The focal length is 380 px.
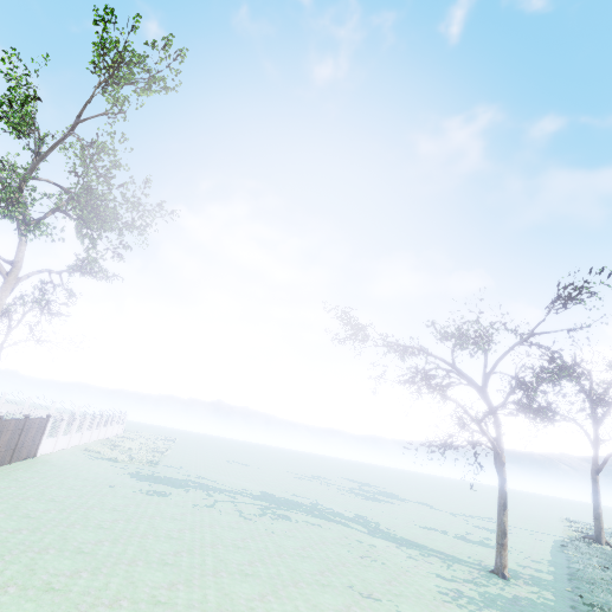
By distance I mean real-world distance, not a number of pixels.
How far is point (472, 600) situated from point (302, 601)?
724 centimetres

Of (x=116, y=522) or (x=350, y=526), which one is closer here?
(x=116, y=522)

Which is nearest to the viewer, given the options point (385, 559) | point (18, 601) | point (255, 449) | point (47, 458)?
point (18, 601)

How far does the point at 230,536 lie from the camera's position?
15997 millimetres

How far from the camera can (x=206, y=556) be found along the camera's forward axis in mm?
13314

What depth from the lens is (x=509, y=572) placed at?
20.4 metres

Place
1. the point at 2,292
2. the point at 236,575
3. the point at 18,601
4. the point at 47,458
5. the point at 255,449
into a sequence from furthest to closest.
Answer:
1. the point at 255,449
2. the point at 2,292
3. the point at 47,458
4. the point at 236,575
5. the point at 18,601

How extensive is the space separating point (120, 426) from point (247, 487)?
2742cm

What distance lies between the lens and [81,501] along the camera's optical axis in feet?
54.0

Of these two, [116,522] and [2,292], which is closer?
[116,522]

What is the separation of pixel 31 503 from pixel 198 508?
7.45m

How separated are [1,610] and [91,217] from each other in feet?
110

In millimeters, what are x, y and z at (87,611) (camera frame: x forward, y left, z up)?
(8604, 4915, -6717)

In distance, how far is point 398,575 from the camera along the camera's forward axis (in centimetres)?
1570

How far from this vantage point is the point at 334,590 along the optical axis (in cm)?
1290

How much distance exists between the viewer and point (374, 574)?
15214mm

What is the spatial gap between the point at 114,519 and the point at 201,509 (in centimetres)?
511

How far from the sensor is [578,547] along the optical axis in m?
31.4

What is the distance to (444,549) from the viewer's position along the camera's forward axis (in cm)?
2259

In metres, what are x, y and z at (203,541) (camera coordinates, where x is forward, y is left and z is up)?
(14.73, 3.98, -8.77)

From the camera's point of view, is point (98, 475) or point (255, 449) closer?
point (98, 475)

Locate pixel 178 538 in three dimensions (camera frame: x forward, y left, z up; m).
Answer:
(14.54, 4.88, -8.57)

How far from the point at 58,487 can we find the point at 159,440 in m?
35.4
